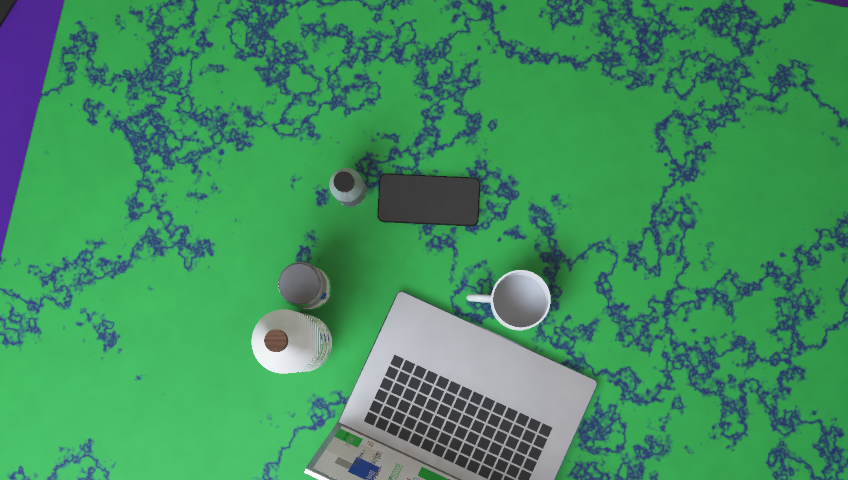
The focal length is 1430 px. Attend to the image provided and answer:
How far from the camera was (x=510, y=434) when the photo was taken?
85.29 inches

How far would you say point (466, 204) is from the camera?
2.201 m

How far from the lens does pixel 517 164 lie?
2.212m

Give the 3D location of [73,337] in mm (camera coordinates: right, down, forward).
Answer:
(-541, 150, 2214)

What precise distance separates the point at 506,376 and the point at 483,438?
0.100 m

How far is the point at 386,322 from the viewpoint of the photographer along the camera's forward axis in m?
2.187

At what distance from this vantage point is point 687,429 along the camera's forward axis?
2169 millimetres

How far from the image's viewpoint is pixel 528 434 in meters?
2.164

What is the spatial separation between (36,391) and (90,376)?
0.087 metres

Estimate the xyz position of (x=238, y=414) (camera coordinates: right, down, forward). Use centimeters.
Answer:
(-28.4, 26.7, 219.5)

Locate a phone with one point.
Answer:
(428, 199)

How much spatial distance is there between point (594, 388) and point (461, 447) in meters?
0.220

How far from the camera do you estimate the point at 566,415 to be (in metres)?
2.166

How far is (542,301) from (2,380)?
0.840 meters

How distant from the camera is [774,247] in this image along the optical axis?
2.187 m

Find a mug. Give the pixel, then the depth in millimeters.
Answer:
[518,300], 2190 millimeters
